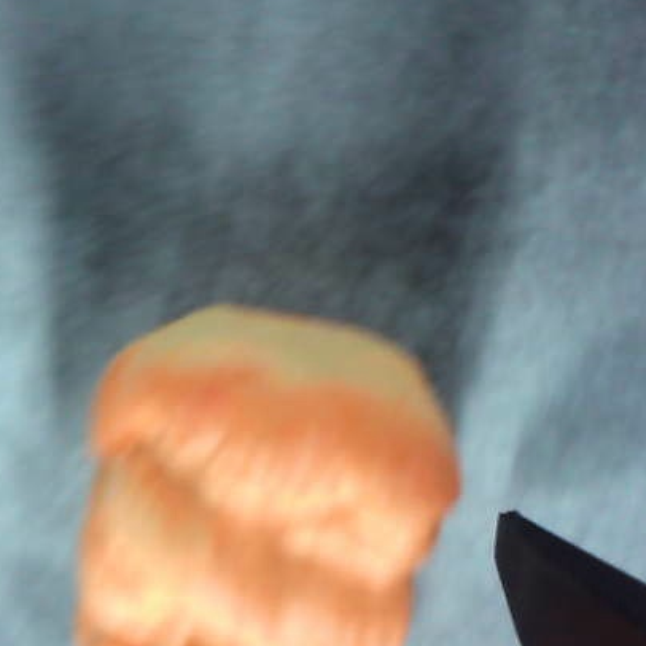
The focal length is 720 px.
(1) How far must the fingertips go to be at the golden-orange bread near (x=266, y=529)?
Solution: 21 mm
